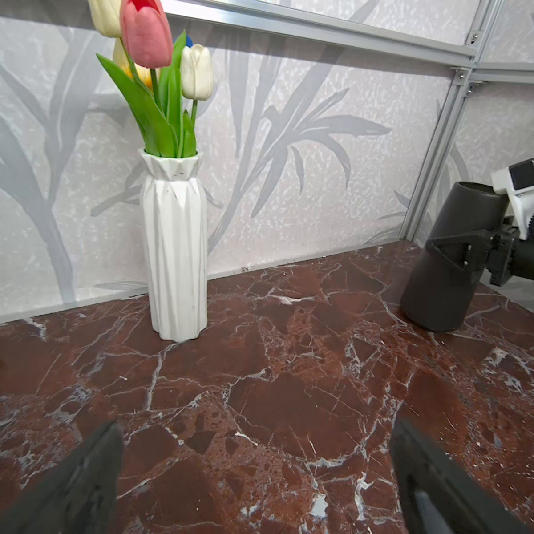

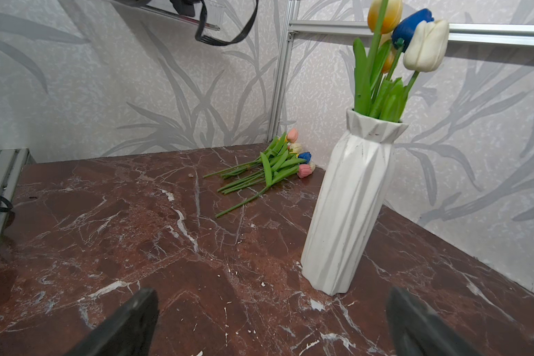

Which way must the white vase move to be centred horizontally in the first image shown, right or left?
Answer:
Right
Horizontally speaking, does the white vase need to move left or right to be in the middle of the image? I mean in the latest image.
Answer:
Left
